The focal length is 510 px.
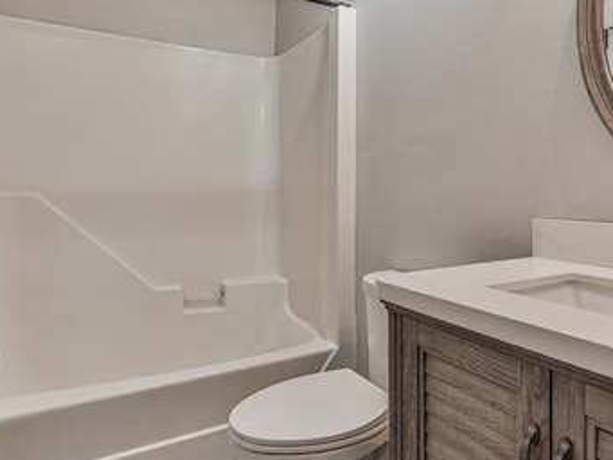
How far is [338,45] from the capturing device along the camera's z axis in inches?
83.3

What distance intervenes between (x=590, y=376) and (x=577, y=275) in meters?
0.49

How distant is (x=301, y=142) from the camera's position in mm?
2547

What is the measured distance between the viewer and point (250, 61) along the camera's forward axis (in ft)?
9.18

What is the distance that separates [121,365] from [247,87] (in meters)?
1.47

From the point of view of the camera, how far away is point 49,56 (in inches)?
97.1

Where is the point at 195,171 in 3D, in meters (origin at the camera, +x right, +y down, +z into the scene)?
(-0.54, -0.31, 2.76)

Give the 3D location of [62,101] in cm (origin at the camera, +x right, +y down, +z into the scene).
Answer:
(-105, -59, 251)

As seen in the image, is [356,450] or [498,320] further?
[356,450]

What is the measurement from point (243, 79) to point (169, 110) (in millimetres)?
409

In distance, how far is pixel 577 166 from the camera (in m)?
1.16

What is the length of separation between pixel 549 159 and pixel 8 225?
7.03 feet

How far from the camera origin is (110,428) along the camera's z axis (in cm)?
192

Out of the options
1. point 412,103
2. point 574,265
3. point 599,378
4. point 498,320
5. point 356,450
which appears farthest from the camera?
point 412,103

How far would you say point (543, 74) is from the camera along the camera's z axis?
124 centimetres

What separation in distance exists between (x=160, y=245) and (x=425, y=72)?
5.31ft

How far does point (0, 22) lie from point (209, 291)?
1.49 meters

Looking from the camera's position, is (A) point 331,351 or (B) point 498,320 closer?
(B) point 498,320

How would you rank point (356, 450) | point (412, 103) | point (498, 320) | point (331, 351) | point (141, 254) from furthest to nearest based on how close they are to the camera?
point (141, 254) → point (331, 351) → point (412, 103) → point (356, 450) → point (498, 320)

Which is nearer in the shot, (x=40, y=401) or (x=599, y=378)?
(x=599, y=378)

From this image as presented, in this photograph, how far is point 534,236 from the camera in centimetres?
127

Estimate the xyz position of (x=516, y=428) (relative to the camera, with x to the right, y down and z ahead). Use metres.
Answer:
(0.32, 0.30, 0.75)

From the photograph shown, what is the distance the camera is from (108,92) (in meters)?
2.57
